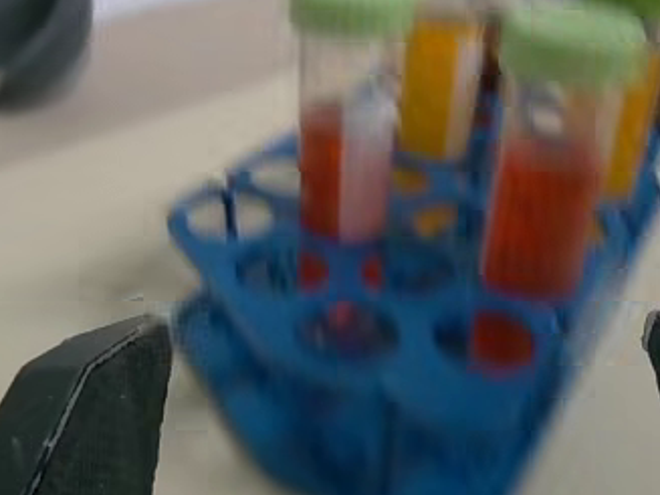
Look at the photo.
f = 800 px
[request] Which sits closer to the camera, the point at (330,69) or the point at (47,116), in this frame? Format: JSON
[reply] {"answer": "point at (330,69)"}
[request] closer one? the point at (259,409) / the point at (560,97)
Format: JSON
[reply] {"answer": "point at (560,97)"}
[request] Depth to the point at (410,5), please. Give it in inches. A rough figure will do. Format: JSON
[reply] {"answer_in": 9}
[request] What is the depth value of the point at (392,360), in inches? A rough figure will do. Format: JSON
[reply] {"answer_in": 8}
